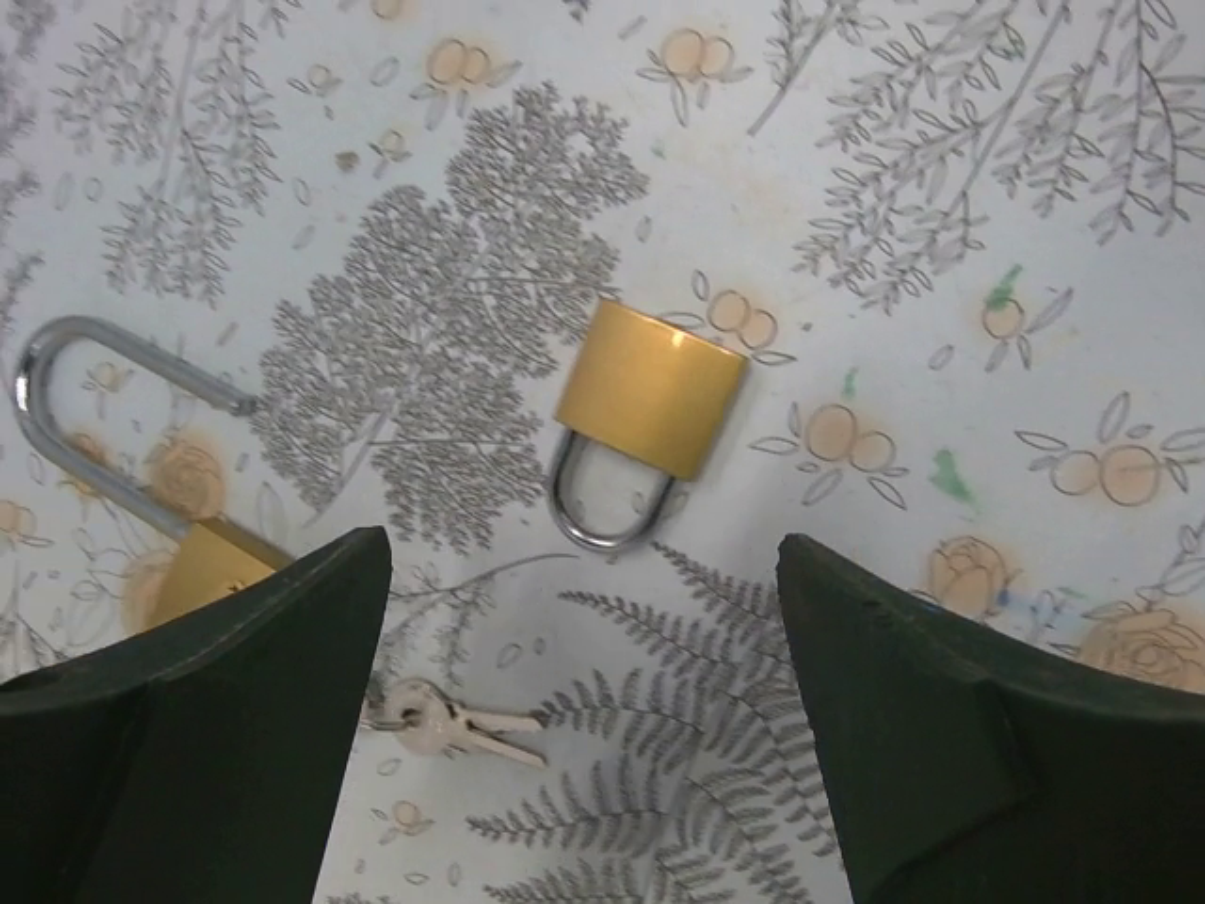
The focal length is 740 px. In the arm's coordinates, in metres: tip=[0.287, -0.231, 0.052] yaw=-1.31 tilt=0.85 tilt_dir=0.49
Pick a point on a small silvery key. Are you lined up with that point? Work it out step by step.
Small silvery key: pixel (433, 724)
Spot straight below the gripper: (618, 523)
Error right in the image: about -0.050 m
Error up in the image: about -0.057 m
Image right, in the arm's axes = (cos(yaw), sin(yaw)) = (cos(-1.31), sin(-1.31)) = (0.258, -0.966)
Image up, in the arm's axes = (-sin(yaw), cos(yaw)) = (0.966, 0.258)
Move = error right * image right + error up * image up = -0.050 * (0.258, -0.966) + (-0.057) * (0.966, 0.258) = (-0.068, 0.034) m
New position = tip + move = (0.287, -0.231) + (-0.068, 0.034) = (0.219, -0.197) m
Length of the move = sqrt((-0.068)^2 + 0.034^2) = 0.076 m
Lined up (within 0.02 m)? 0.076 >= 0.02, so no
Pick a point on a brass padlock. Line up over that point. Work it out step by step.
Brass padlock: pixel (650, 387)
Spot straight below the gripper: (618, 523)
Error right in the image: about 0.011 m
Error up in the image: about 0.033 m
Image right, in the arm's axes = (cos(yaw), sin(yaw)) = (cos(-1.31), sin(-1.31)) = (0.258, -0.966)
Image up, in the arm's axes = (-sin(yaw), cos(yaw)) = (0.966, 0.258)
Move = error right * image right + error up * image up = 0.011 * (0.258, -0.966) + 0.033 * (0.966, 0.258) = (0.035, -0.002) m
New position = tip + move = (0.287, -0.231) + (0.035, -0.002) = (0.322, -0.233) m
Length of the move = sqrt(0.035^2 + (-0.002)^2) = 0.035 m
Lined up to begin with (within 0.02 m)? 0.035 >= 0.02, so no
